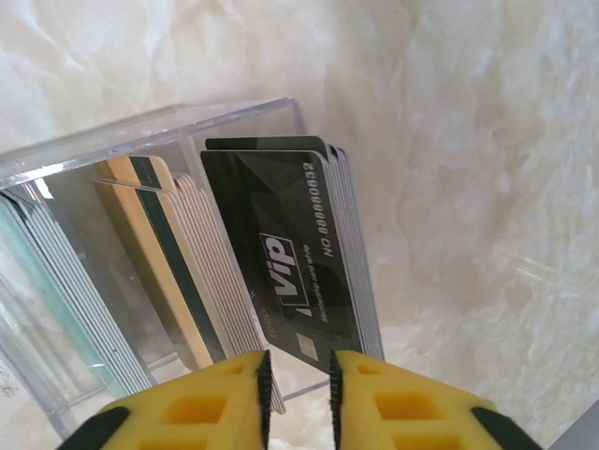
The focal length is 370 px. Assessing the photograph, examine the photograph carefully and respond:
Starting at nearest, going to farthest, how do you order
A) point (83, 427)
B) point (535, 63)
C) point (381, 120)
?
point (83, 427) < point (381, 120) < point (535, 63)

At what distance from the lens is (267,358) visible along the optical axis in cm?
9.0

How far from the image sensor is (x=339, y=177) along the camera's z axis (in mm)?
90

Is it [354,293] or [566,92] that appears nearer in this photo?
[354,293]

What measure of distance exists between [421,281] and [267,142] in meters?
0.17

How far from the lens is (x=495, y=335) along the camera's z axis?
0.29 meters

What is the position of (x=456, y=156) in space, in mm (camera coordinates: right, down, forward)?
(91, -42, 212)

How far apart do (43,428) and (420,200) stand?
0.710 ft

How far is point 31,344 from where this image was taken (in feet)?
0.48

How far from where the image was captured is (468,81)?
19.9cm

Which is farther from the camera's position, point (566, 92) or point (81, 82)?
point (566, 92)

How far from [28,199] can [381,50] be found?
15.4 centimetres

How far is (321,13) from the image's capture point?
15.5cm

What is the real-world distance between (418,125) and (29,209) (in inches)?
6.85

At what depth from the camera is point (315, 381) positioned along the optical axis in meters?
0.22

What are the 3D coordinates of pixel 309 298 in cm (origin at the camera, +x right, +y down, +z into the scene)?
(0.3, 2.2, 11.8)

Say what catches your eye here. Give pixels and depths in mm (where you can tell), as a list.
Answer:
- black VIP card [290,253]: 112 mm
- clear box [140,187]

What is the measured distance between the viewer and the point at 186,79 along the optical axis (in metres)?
0.14
